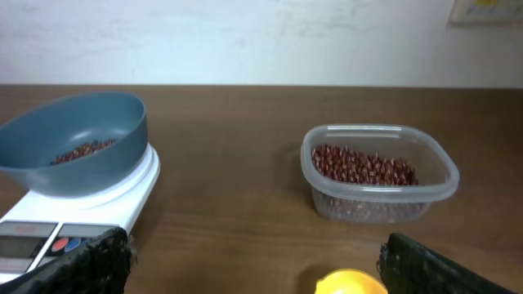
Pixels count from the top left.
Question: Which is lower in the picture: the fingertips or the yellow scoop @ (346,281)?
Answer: the yellow scoop @ (346,281)

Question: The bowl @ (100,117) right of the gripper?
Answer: no

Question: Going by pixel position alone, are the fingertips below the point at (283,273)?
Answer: no

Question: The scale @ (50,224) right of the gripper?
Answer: no

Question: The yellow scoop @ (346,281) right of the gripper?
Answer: yes

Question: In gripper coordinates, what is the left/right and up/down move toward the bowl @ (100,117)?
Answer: left by 23.8 cm / down by 5.2 cm

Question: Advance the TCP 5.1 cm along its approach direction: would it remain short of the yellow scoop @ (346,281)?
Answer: yes

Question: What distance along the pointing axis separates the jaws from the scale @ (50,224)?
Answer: 16.2 cm

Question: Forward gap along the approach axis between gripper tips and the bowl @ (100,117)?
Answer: 30.1 cm

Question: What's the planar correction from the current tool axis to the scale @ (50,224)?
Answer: left by 23.9 cm / down by 13.4 cm

